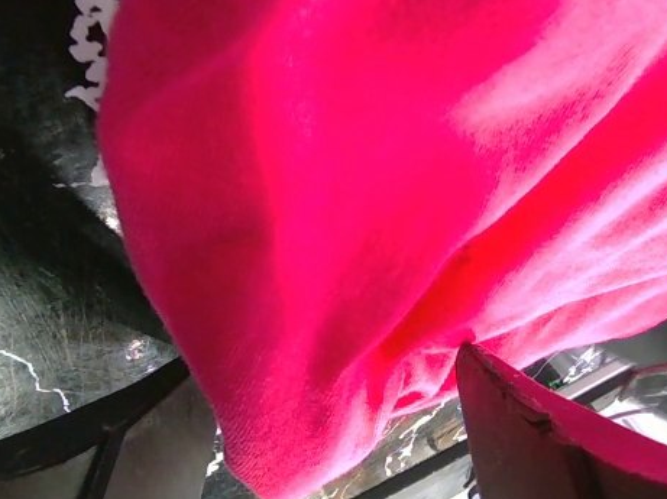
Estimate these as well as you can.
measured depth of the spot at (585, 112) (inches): 4.7
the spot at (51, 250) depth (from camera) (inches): 4.0
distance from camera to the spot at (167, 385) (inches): 4.2
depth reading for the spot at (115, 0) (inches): 3.1
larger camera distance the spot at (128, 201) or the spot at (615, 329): spot at (615, 329)
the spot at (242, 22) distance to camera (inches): 3.1
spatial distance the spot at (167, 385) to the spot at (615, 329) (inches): 6.9
